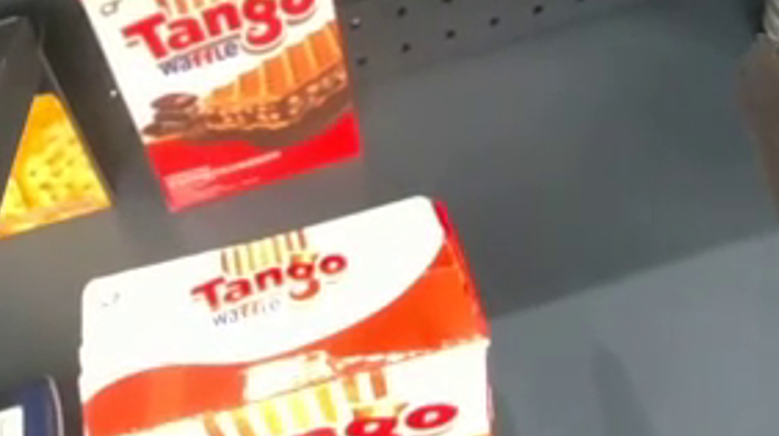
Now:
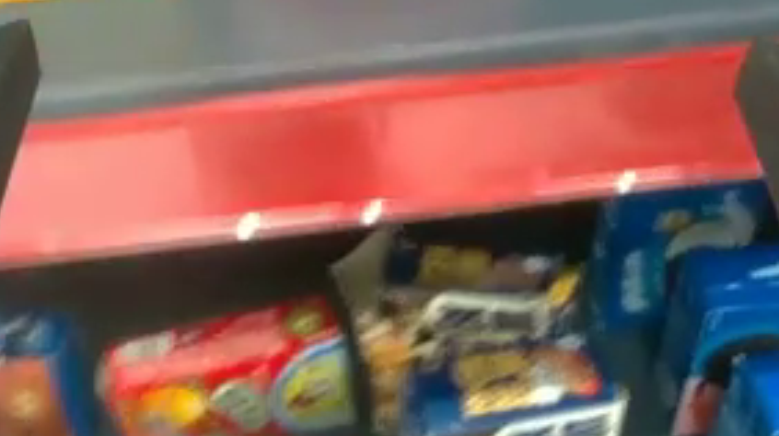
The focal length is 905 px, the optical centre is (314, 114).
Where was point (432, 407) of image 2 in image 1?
out of view
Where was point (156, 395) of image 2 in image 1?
out of view
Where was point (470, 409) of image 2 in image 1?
out of view
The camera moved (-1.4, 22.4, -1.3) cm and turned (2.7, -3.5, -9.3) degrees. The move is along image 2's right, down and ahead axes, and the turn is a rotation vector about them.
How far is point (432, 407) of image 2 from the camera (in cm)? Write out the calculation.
Match in image 1: out of view, so can't triangulate
Depth ≈ 47.4 cm
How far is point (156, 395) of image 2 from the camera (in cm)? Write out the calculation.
Match in image 1: out of view, so can't triangulate
Depth ≈ 59.6 cm
